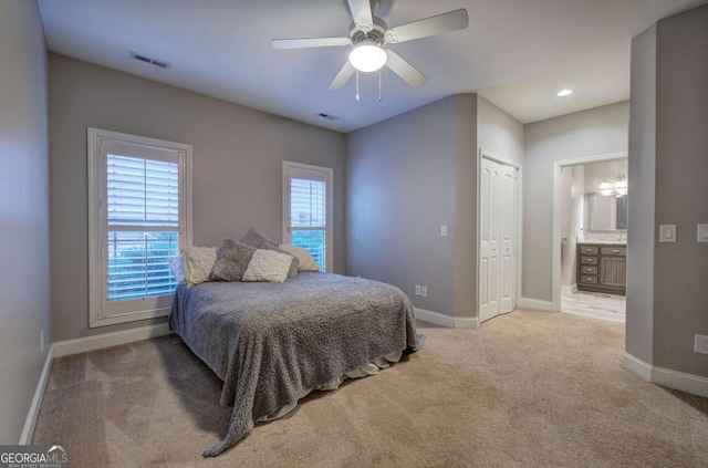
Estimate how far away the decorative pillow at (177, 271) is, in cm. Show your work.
Edges: (175, 255), (180, 284)
Real size ~ 29.8 cm
Size in pixels = sqrt((180 - 175)**2 + (284 - 255)**2) = 29 px
Focal length ~ 310 px
Depth = focal length * real size / size in pixels = 310 * 29.8 / 29 = 318.6 cm
